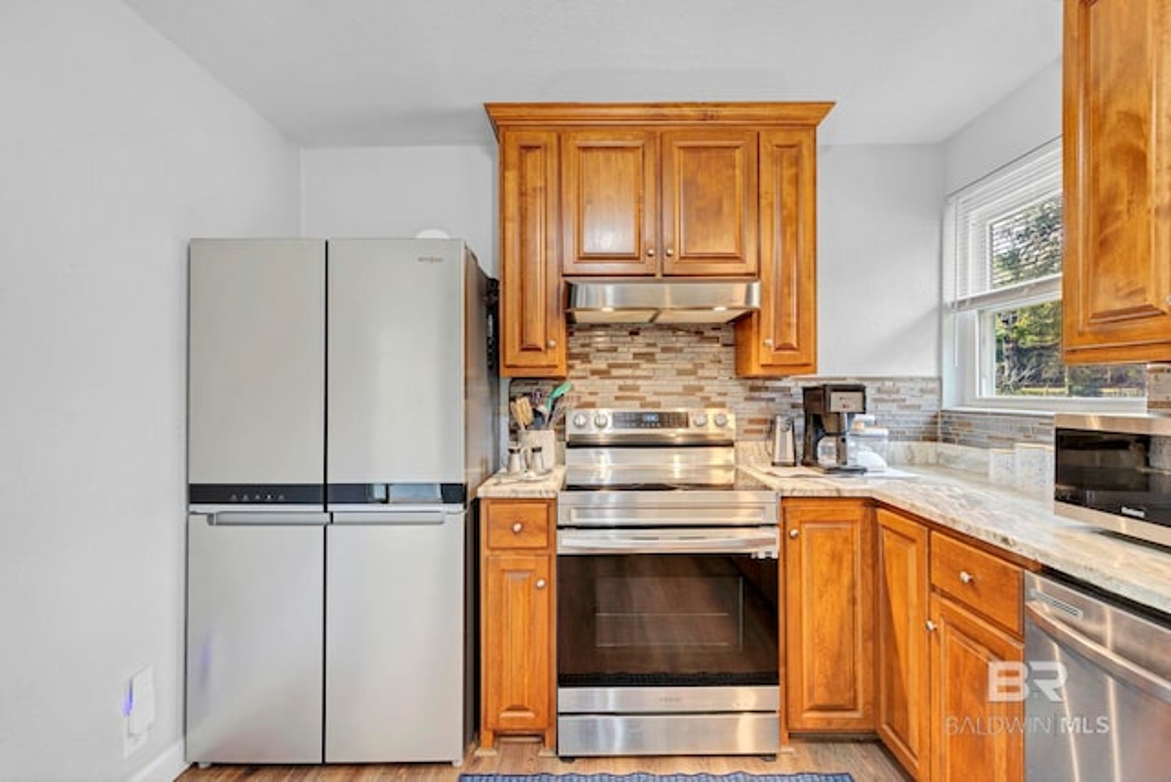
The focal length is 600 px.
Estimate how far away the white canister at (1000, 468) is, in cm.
220.3
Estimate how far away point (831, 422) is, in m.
2.49
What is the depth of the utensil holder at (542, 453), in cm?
267.0
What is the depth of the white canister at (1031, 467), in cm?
204.9
